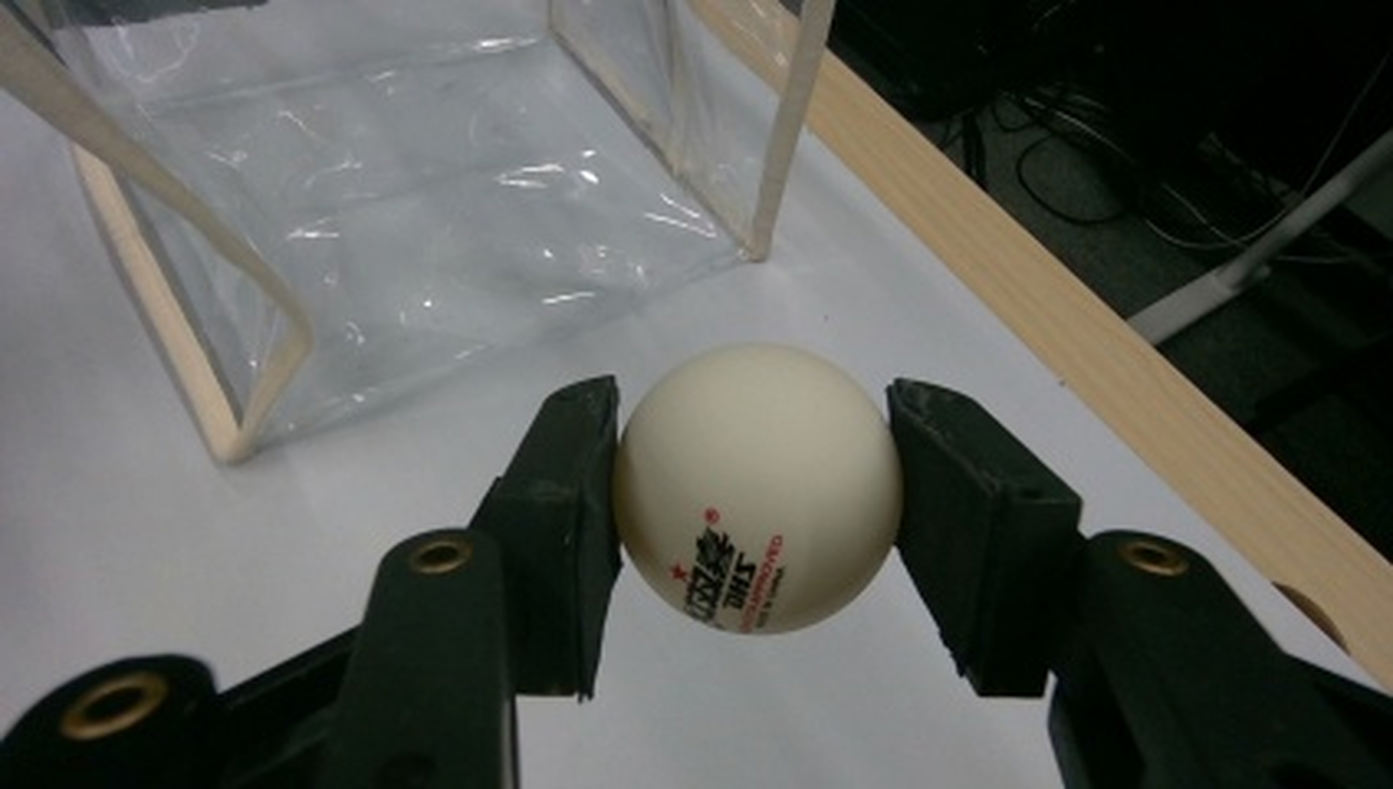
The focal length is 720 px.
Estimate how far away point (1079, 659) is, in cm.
6.6
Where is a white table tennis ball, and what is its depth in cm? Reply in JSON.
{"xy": [757, 468], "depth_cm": 7.0}
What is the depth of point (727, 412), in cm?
7.4
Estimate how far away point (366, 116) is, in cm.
35.6
